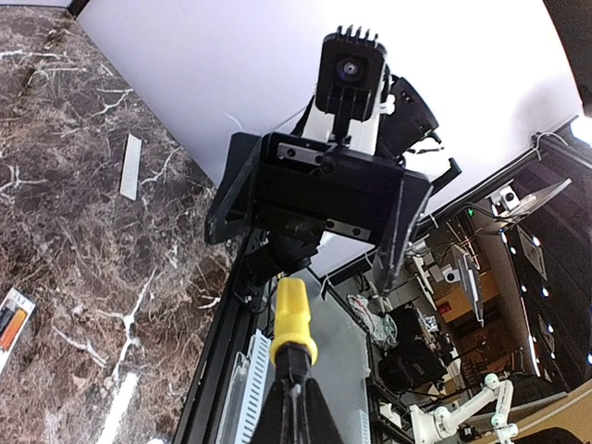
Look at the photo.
* **the spot at 269,307 range from camera:** 23.8 inches
* **the spot at 67,322 range from camera:** 10.5 inches
* **the spot at 362,103 range from camera:** 6.8 inches
* **the spot at 443,316 range from camera:** 172.3 inches
* **the spot at 302,30 range from camera:** 23.2 inches
